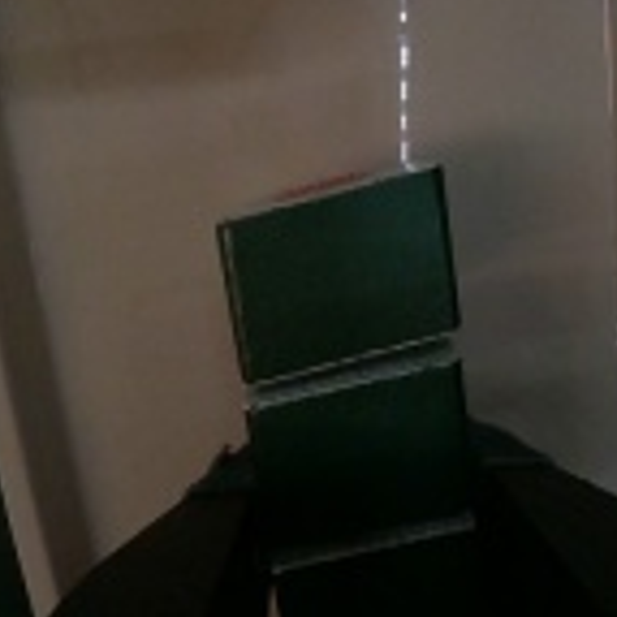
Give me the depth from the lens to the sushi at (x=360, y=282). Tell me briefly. Roughly 4.1 inches.
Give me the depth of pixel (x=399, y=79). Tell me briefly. Roughly 5.9 inches.
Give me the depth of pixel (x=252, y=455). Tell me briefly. Roughly 4.2 inches.
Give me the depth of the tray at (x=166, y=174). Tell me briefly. Roughly 5.9 inches.
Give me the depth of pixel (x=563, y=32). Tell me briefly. Roughly 5.8 inches.
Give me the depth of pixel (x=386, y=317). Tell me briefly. Roughly 4.1 inches.
